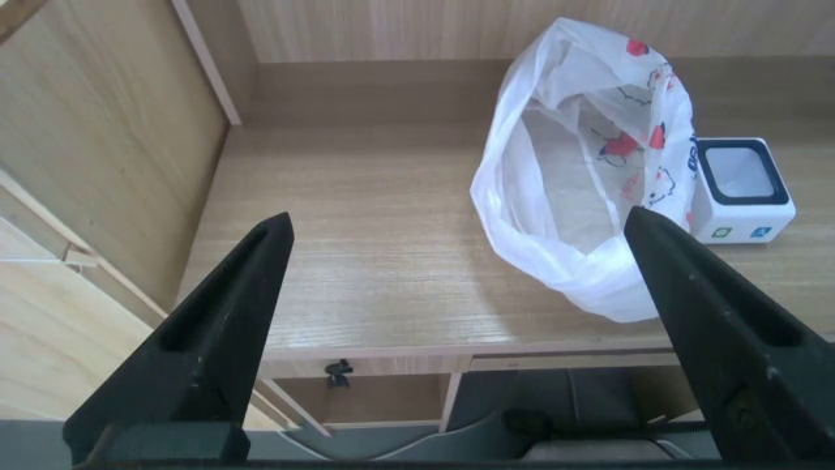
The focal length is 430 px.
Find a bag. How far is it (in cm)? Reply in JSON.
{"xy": [590, 149], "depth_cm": 57.4}
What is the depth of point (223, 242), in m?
0.489
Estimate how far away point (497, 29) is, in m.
0.645
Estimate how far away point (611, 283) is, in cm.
37.6
